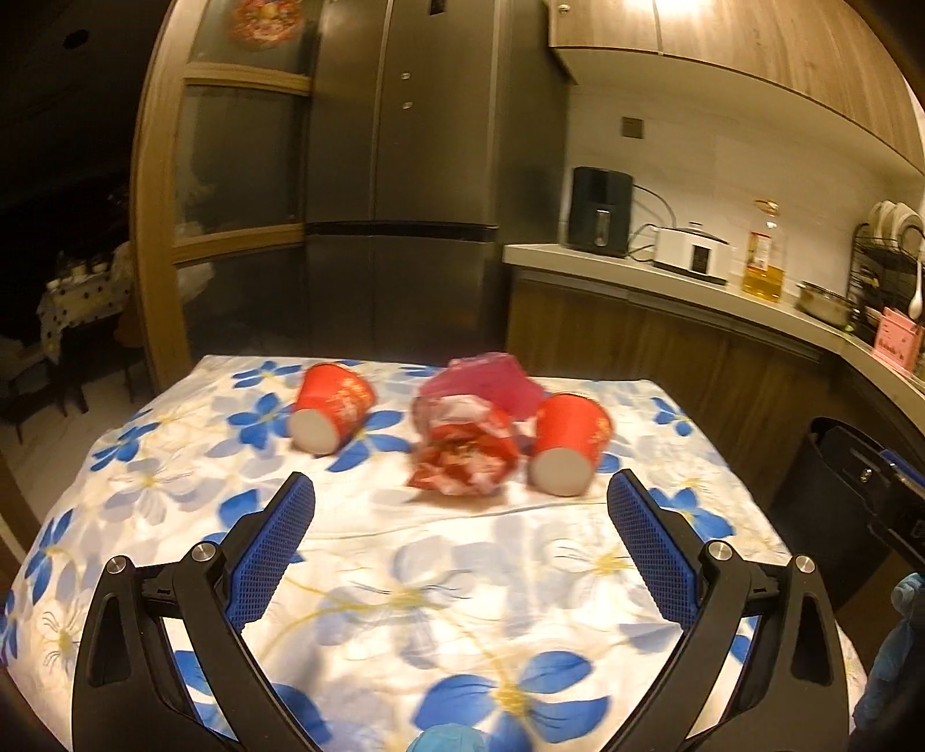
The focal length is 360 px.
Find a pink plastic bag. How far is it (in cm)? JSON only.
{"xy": [492, 377], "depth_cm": 31.4}
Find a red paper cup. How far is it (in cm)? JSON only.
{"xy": [573, 427], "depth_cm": 28.2}
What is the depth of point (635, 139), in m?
1.024
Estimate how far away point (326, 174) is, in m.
0.957
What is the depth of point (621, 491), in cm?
9.7
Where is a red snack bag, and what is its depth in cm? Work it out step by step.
Location: (467, 453)
Endpoints: (459, 495), (474, 396)
Apparent size = sqrt((474 - 459)^2 + (495 - 396)^2) = 100 px
True size: about 7.5 cm
Depth = focal length * true size / apparent size = 360 * 7.5 / 100 = 27.0 cm
